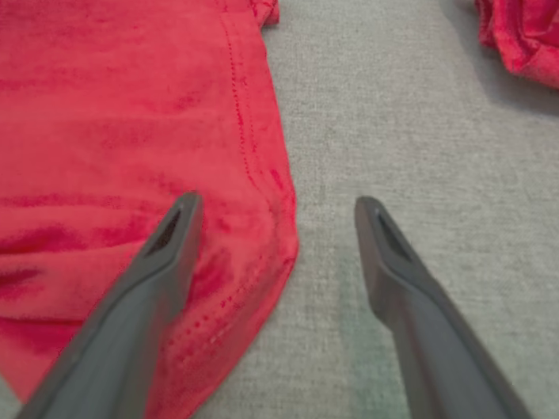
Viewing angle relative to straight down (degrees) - 35 degrees
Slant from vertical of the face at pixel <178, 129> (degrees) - 69 degrees
